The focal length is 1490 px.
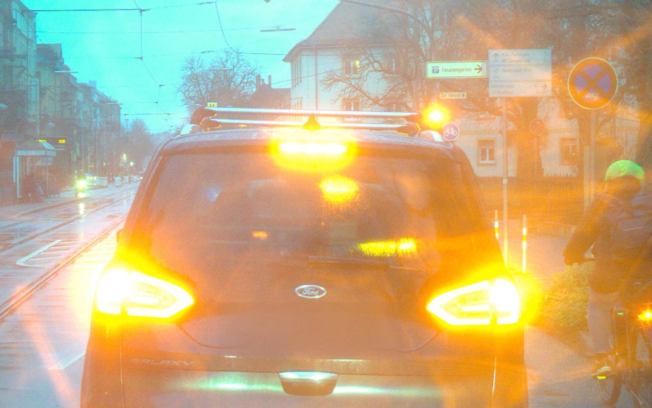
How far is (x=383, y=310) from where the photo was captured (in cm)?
552

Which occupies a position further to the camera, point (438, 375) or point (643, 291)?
point (643, 291)

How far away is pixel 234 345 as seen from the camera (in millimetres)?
5518

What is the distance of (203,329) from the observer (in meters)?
5.55

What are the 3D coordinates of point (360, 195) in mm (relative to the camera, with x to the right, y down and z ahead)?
(128, -30, 5573)

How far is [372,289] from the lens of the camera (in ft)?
18.3

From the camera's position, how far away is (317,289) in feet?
18.2

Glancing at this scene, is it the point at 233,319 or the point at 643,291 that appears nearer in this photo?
the point at 233,319

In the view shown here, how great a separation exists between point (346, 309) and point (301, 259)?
0.25 meters

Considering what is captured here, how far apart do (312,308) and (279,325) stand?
15 cm

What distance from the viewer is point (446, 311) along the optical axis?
5550 mm

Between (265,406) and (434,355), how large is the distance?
65 centimetres

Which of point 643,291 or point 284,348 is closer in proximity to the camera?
point 284,348

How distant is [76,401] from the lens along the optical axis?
5.50m

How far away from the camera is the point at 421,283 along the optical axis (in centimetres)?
552

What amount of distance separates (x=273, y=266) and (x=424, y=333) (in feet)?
2.03

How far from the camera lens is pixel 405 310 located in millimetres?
5545

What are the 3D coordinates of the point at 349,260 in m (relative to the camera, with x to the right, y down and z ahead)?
(0.09, 0.21, 5.55)

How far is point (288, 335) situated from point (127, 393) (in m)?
0.64

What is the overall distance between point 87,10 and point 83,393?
34.3m

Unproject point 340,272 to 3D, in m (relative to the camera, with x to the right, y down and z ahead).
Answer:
(0.05, 0.25, 5.54)
